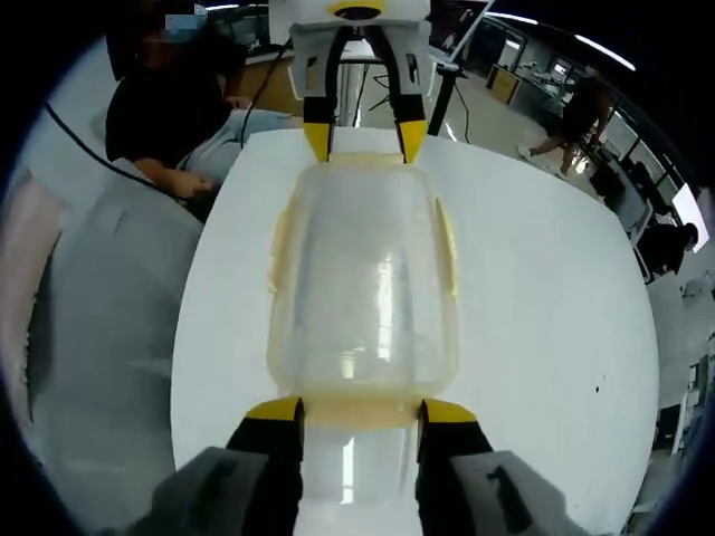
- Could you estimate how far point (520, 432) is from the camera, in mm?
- Estimated at 179 mm.
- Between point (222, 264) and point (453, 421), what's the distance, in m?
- Roughly 0.265 m.
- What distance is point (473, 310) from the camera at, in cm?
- 23.6 cm from the camera.
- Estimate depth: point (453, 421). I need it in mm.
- Looks like 79 mm.
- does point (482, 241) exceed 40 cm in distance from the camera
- no
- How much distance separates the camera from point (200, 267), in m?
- The camera is 0.235 m from point (200, 267).
